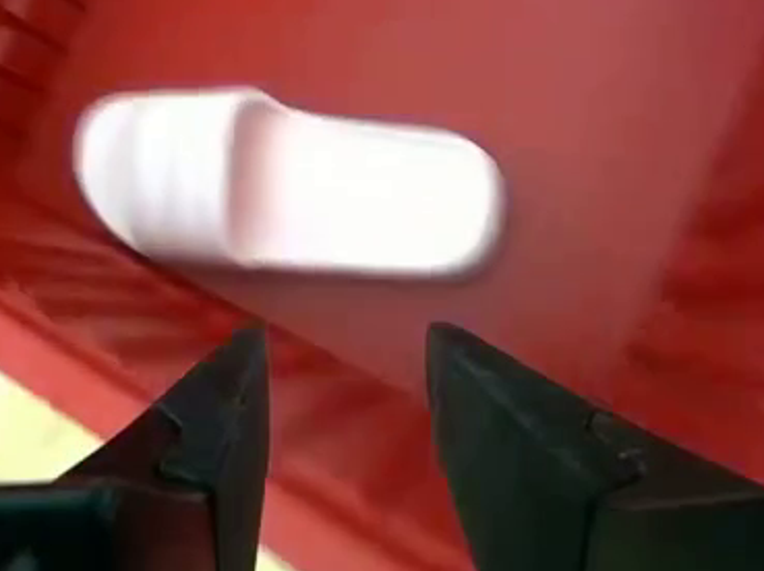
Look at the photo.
Is the flip-flop too wide to grasp if the fingers open to 10 centimeters? (Y/N)
Answer:
N
The flip-flop stays put; if you carried the bin at [651, 13] there, would you move it right or left across the image?
Answer:
left
Tell me if the bin at [651, 13] is up or down from the flip-flop in this photo.
Answer:
up
